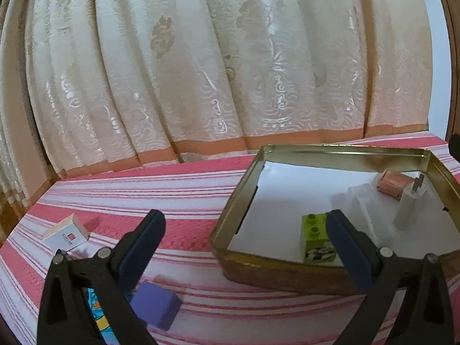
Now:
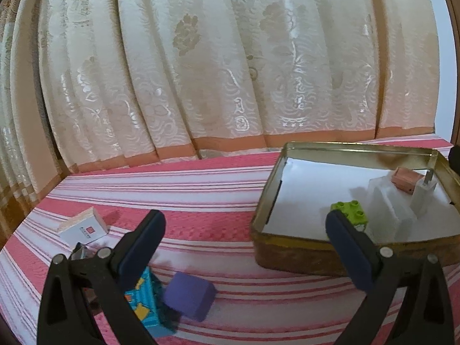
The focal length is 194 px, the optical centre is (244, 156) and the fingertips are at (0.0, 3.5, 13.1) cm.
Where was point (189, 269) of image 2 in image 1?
[158, 278]
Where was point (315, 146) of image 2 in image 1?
[295, 148]
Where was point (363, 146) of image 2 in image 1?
[347, 148]
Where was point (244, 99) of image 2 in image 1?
[221, 101]
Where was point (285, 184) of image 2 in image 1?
[261, 190]
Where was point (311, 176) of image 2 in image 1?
[291, 181]
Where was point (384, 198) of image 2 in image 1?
[362, 210]
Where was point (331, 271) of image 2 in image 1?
[300, 288]
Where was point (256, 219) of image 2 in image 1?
[218, 234]
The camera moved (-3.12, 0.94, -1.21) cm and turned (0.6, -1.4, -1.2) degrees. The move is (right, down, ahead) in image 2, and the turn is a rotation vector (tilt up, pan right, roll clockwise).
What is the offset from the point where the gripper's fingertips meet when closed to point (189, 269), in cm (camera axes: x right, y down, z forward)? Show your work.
Match in image 1: (158, 278)
Lens distortion: too large to triangulate
Depth: about 17.2 cm
Right of the camera: about -5.8 cm
Down from the camera: about 11.9 cm
From the fingertips = (right, down, depth) - fingertips = (-5.8, 11.9, 17.2) - (0.0, 3.5, 13.1) = (-5.8, 8.4, 4.1) cm
If I closed now, would that point be between the fingertips? no
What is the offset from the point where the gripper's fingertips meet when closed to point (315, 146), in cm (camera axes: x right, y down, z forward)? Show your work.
Match in image 1: (295, 148)
Lens distortion: too large to triangulate
Depth: about 29.9 cm
Right of the camera: about 11.4 cm
Down from the camera: about -1.6 cm
From the fingertips = (right, down, depth) - fingertips = (11.4, -1.6, 29.9) - (0.0, 3.5, 13.1) = (11.4, -5.1, 16.8) cm
If I closed now, would that point be between the fingertips? no
